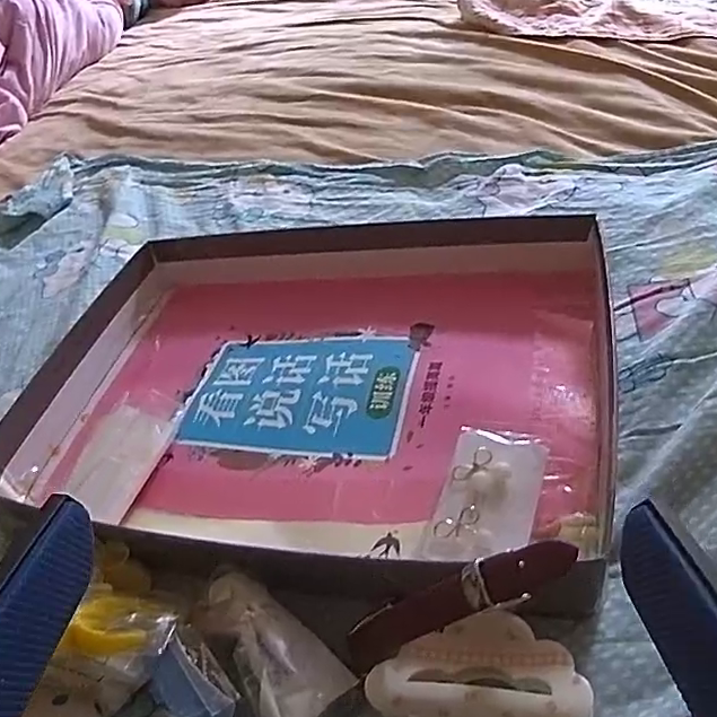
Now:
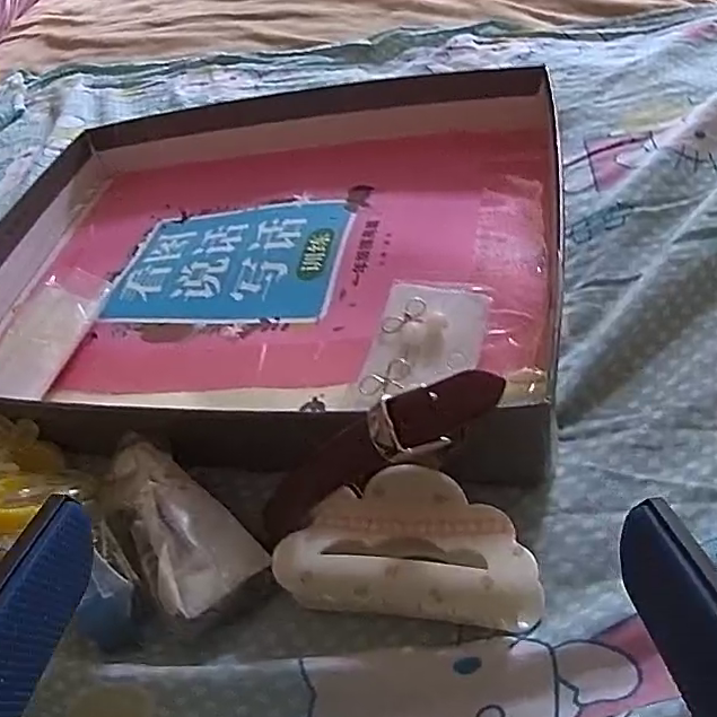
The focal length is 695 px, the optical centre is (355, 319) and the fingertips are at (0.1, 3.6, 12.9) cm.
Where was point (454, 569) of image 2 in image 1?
[524, 695]
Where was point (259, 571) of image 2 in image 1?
[347, 691]
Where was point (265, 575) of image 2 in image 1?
[354, 695]
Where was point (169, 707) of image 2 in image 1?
out of view
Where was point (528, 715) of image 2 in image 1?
out of view
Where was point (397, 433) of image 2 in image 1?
[486, 590]
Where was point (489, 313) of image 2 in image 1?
[546, 461]
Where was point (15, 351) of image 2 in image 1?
[94, 469]
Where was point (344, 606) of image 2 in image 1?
out of view
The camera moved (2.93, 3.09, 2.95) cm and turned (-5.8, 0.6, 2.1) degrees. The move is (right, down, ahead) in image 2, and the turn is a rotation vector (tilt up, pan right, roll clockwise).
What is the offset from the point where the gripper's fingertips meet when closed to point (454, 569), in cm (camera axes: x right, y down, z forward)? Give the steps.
In image 1: (524, 695)
Lens distortion: too large to triangulate
Estimated depth ≈ 17.6 cm
Right of the camera ≈ 2.6 cm
Down from the camera ≈ 6.7 cm
From the fingertips = (right, down, depth) - fingertips = (2.6, 6.7, 17.6) - (0.1, 3.6, 12.9) = (2.5, 3.1, 4.7) cm
Between the fingers? no
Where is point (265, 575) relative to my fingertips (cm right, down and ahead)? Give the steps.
In image 1: (354, 695)
Lens distortion: large, but it has little effect on this depth
Corrected for the turn = (354, 695) rotated by (5.8, -0.6, -2.1) degrees = (359, 608)
Parallax in x = 359 - 265 = 94 px
Pixels from centre = 359 - 355 = 4 px
Depth = (focal length · move right - pixels from centre · move ahead) / parallax = (695 · 2.93 - 4 · 2.95) / 94 = (2036.35 - 11.8) / 94 = 2024.55 / 94 = 21.5 cm
Right of the camera ≈ -3.0 cm
Down from the camera ≈ 8.4 cm
From the fingertips = (right, down, depth) - fingertips = (-3.0, 8.4, 21.5) - (0.1, 3.6, 12.9) = (-3.1, 4.8, 8.6) cm
Between the fingers? no
